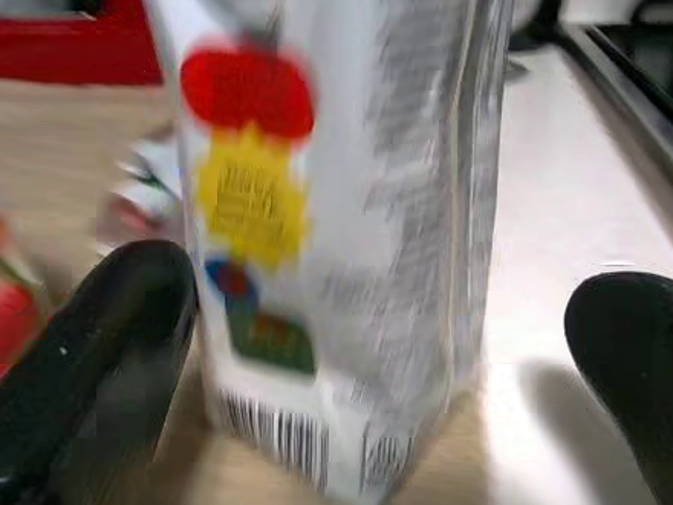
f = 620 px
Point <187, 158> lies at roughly 0.09 meters from the camera.
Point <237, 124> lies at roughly 0.08 meters from the camera.
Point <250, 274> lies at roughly 0.09 meters from the camera.
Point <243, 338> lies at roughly 0.10 meters from the camera.
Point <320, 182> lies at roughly 0.08 meters from the camera.
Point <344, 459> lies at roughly 0.10 meters from the camera.
